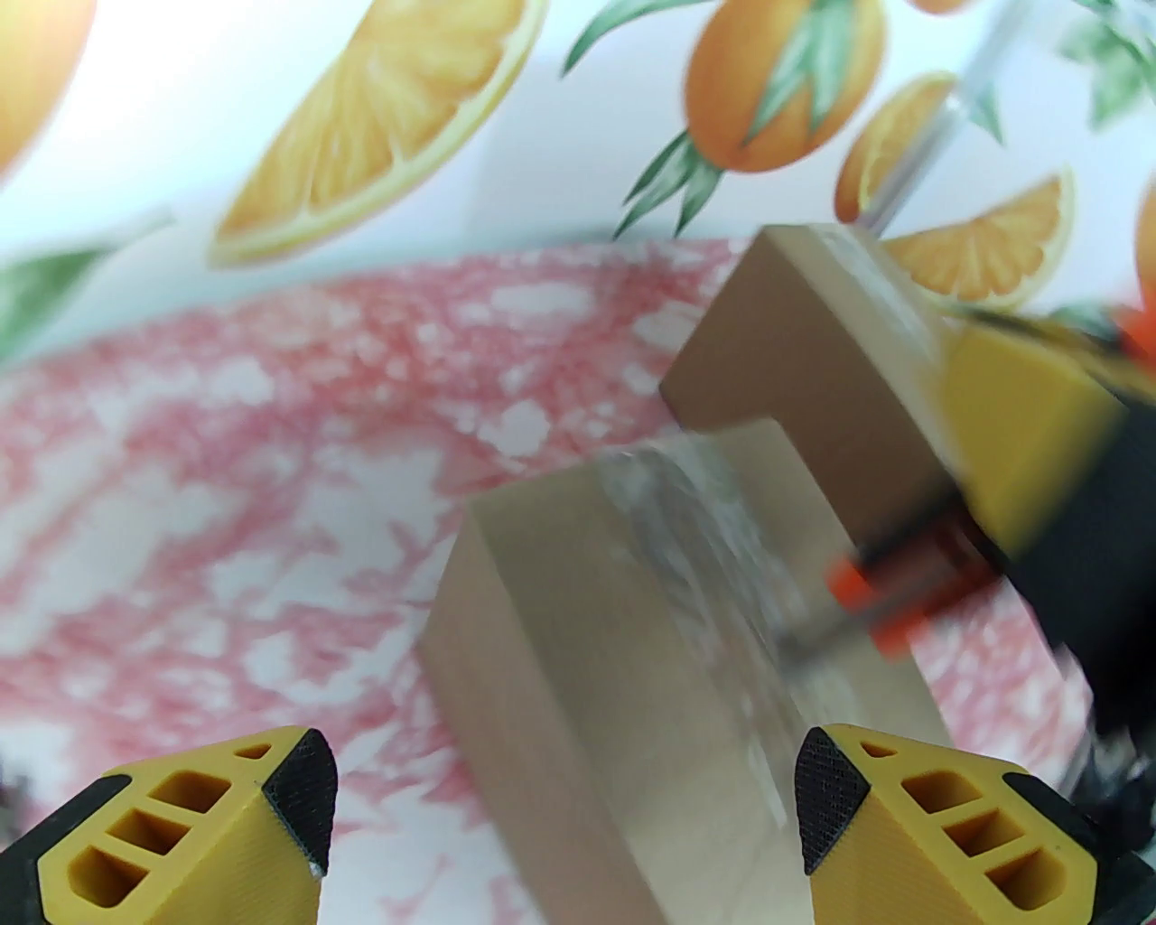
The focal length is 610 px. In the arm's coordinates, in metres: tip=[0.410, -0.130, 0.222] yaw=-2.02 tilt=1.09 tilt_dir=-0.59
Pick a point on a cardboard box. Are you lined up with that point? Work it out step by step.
Cardboard box: at (632, 795)
Spot straight below the gripper: (425, 796)
Error right in the image ~ 0.041 m
Error up in the image ~ -0.006 m
Image right, in the arm's axes = (cos(yaw), sin(yaw)) = (cos(-2.02), sin(-2.02)) = (-0.434, -0.901)
Image up, in the arm's axes = (-sin(yaw), cos(yaw)) = (0.901, -0.434)
Move = error right * image right + error up * image up = 0.041 * (-0.434, -0.901) + (-0.006) * (0.901, -0.434) = (-0.023, -0.034) m
Target = tip + move = (0.410, -0.130) + (-0.023, -0.034) = (0.387, -0.164) m
Length of the move = sqrt((-0.023)**2 + (-0.034)**2) = 0.041 m
Lined up (within 0.02 m)? 0.041 >= 0.02, so no
